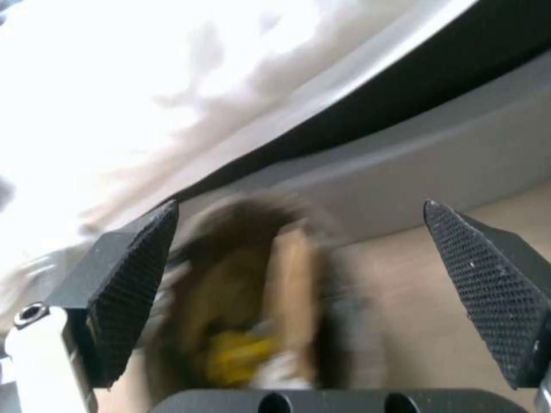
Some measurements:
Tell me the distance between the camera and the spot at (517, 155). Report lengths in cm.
40.2
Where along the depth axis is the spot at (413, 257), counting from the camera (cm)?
52.8
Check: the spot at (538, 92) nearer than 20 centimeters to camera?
No.
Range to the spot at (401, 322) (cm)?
49.8
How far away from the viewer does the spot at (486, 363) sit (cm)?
41.9
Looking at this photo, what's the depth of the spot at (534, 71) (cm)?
35.4
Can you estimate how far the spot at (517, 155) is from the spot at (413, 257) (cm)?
20.2
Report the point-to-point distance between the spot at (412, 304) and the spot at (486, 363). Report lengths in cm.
11.8
